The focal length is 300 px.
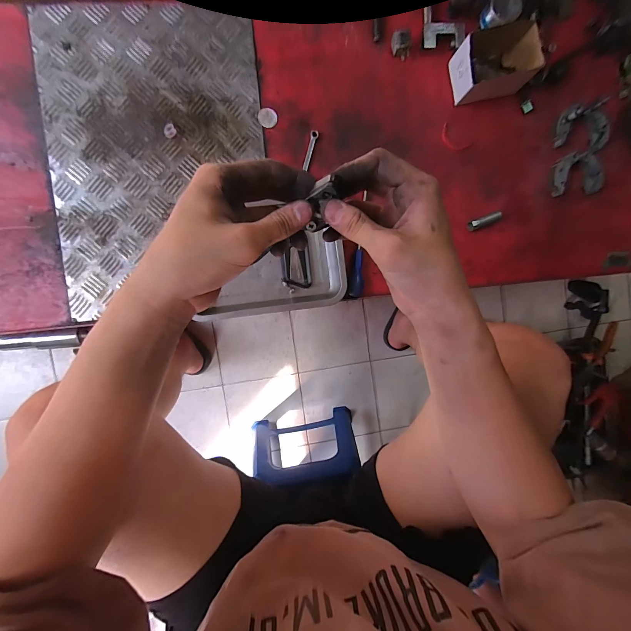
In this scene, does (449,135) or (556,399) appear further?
(449,135)

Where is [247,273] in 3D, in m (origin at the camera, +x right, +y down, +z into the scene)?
(-0.138, -0.084, 0.604)

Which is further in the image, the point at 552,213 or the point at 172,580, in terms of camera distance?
the point at 552,213

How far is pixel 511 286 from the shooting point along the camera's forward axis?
0.852 meters

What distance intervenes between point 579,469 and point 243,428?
36.59 inches

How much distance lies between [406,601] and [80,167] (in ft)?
2.602

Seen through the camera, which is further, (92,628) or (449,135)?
(449,135)

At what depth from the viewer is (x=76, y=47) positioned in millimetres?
554

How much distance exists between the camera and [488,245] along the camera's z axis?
635 millimetres

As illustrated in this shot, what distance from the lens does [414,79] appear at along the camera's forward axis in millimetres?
608

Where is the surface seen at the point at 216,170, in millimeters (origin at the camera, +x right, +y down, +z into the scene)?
(-65, -95, 196)

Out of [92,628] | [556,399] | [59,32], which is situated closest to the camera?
[92,628]

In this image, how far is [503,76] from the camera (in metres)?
0.566

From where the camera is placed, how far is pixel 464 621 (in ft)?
0.678

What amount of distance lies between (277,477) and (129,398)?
0.460 meters

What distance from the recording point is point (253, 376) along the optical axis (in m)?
0.795

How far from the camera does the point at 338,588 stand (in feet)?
0.906

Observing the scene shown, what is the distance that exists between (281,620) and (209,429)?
0.595 meters

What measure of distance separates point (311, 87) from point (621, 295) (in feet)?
3.334

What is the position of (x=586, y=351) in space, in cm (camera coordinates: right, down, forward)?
(74.4, 9.9, 82.2)

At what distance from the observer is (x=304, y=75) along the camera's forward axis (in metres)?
0.594

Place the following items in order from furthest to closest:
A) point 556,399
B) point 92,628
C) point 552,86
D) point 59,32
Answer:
point 552,86 → point 59,32 → point 556,399 → point 92,628

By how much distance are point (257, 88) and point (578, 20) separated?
669 millimetres
